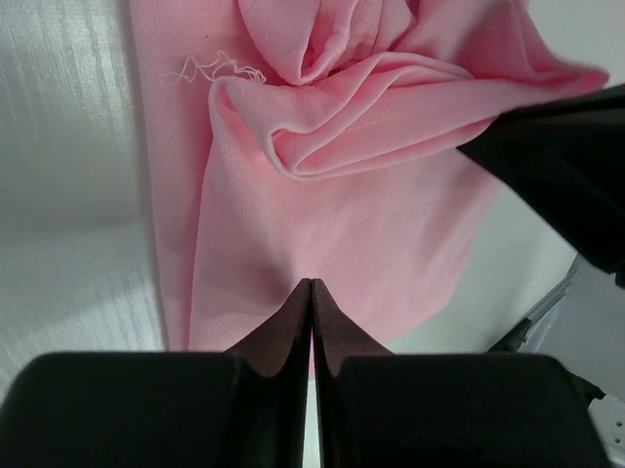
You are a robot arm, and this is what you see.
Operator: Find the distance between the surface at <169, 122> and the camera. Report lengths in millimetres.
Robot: 115 millimetres.
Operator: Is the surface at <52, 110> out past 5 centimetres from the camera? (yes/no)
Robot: Yes.
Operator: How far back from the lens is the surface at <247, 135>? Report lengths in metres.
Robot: 0.121 metres.
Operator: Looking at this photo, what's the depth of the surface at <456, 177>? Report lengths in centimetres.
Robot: 21.1 centimetres.
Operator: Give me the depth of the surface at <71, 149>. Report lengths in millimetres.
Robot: 108 millimetres.
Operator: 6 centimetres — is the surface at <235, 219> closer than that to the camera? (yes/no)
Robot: No.
